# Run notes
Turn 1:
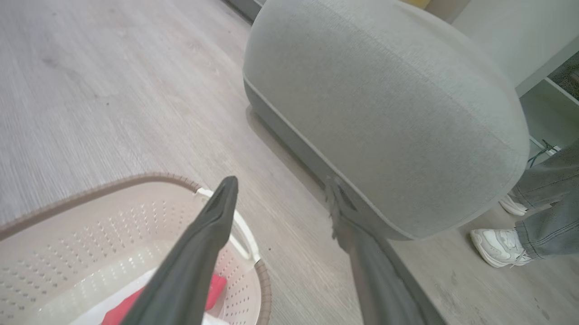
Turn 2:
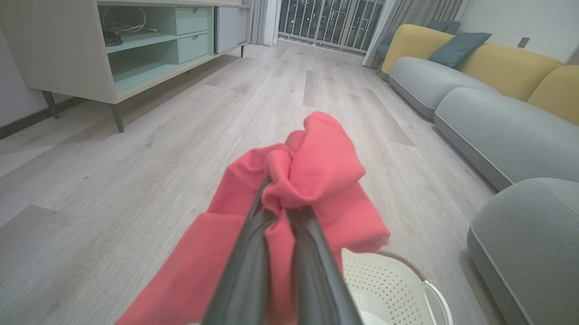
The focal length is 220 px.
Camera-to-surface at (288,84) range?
That's 207.4 centimeters.
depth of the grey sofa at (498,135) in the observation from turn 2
That's 110.9 centimeters.
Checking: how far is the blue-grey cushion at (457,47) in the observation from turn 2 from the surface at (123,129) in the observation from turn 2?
About 315.5 centimeters, straight-line.
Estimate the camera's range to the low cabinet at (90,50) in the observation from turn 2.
Looks like 73.4 centimeters.
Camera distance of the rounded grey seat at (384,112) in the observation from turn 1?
36.9 centimeters, roughly.
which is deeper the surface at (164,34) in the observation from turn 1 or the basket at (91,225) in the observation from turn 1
The surface at (164,34) in the observation from turn 1 is the farther one.
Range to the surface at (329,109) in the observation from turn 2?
169.7 centimeters.
